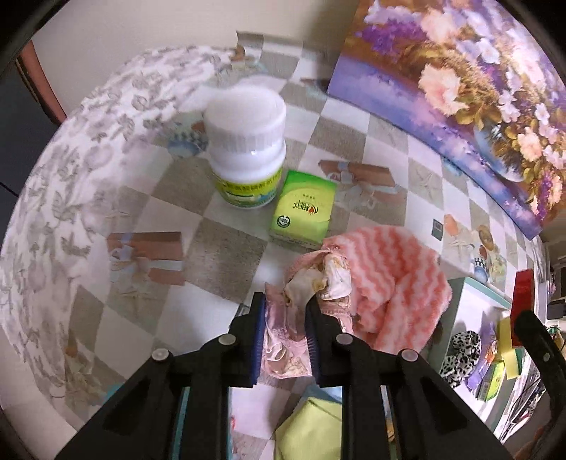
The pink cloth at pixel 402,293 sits 17.0 centimeters from the camera.
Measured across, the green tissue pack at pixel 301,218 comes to 4.7 centimeters.
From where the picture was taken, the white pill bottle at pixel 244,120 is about 10.8 centimeters away.
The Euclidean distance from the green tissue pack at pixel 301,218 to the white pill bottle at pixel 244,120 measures 9.6 centimeters.
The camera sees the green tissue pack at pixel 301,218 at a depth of 18.1 centimeters.
